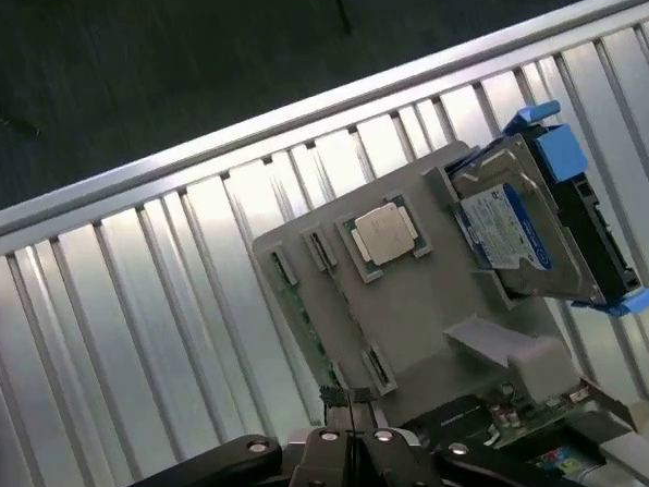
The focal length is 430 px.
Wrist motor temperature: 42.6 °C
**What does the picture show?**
A robot gripper is over a grey tray holding computer parts, including a processor and a hard drive, on a ribbed metal surface.

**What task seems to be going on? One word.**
Assembly

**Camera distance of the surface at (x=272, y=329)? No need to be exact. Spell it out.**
Thirty-seven centimetres.

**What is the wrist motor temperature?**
42.6 °C

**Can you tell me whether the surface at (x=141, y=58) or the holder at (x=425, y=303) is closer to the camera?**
The holder at (x=425, y=303).

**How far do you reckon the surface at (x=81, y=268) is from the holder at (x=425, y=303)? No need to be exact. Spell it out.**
Thirty centimetres.

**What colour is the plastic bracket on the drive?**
The bracket is blue.

